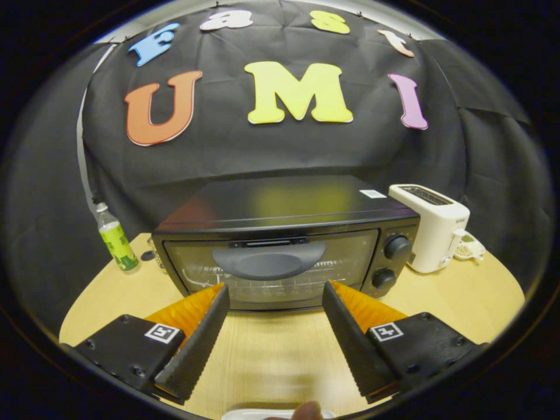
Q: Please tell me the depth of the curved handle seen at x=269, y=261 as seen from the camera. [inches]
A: Maybe 6.7 in.
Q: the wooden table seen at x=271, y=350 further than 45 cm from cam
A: No.
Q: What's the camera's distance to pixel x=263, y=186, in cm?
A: 32.7 cm, roughly.
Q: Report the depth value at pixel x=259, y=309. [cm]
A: Pixel x=259, y=309 sits about 24.9 cm away.
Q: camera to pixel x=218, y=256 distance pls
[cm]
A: I'd estimate 17.5 cm.
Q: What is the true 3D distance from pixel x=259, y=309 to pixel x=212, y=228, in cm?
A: That's roughly 16.8 cm.
